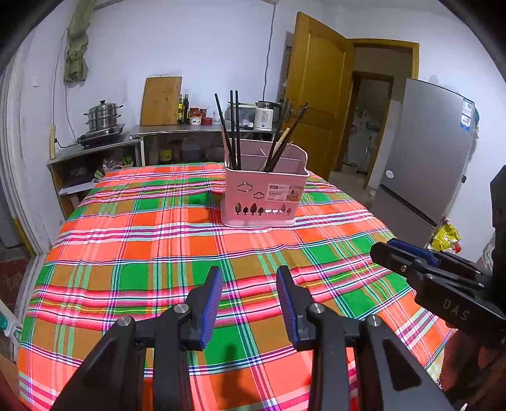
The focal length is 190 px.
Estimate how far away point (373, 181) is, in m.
2.669
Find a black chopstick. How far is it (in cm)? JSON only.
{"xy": [227, 142], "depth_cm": 30.9}
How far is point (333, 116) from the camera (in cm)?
170.0
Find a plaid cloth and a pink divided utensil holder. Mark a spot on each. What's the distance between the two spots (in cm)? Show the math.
Plaid cloth: pixel (146, 236), depth ≈ 29.7 cm
Pink divided utensil holder: pixel (257, 199), depth ≈ 33.8 cm
Gap in the image plane ≈ 19.9 cm
Depth gap = 33.8 - 29.7 = 4.1 cm
Straight-line distance = √(gap in the image plane² + depth gap²) = √(19.9² + 4.1²) = 20.3 cm
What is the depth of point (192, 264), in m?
0.268
